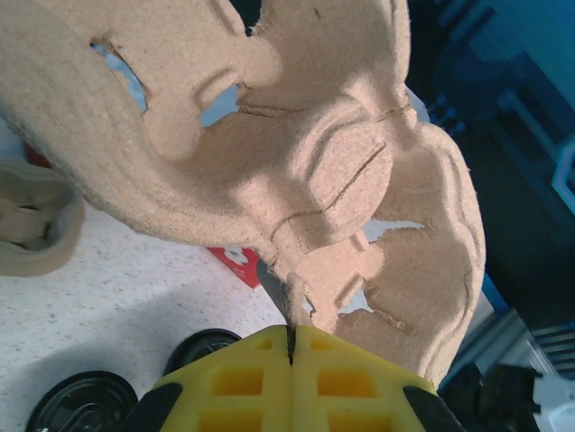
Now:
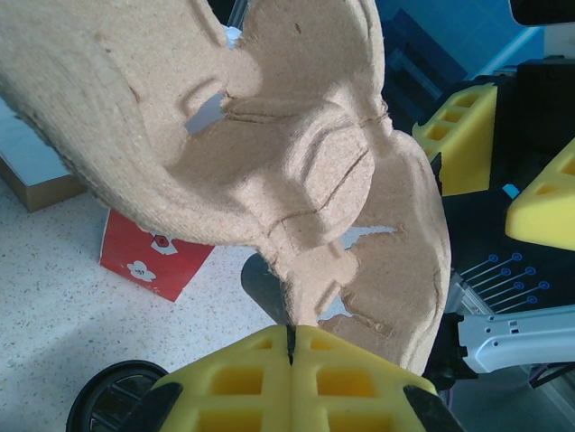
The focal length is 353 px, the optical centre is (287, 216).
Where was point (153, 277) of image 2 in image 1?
[245, 261]
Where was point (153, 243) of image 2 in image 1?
hidden
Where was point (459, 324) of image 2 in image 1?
[537, 380]
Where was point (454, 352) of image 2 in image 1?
[525, 407]
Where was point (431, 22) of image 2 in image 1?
[556, 68]
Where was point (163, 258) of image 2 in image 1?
hidden
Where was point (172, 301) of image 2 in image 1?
[252, 288]
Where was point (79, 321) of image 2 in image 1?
[173, 285]
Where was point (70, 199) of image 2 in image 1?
hidden
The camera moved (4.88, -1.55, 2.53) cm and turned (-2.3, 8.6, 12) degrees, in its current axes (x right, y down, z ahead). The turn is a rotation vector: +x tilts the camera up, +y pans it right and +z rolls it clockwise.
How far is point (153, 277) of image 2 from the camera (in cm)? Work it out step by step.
In image 1: (245, 261)
Lens distortion: small
Corrected for the turn = (245, 261) rotated by (2.3, -8.6, -12) degrees = (200, 261)
Parallax in x = 200 - 153 = 47 px
Pixels from centre = 200 - 287 = -87 px
Depth = (focal length * move right - pixels from centre * move ahead) / parallax = (353 * 4.88 - (-87) * 2.53) / 47 = (1722.64 - (-220.11)) / 47 = 1942.75 / 47 = 41.3 cm
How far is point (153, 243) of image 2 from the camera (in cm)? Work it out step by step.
In image 1: hidden, so can't triangulate
Estimated depth: about 36.8 cm
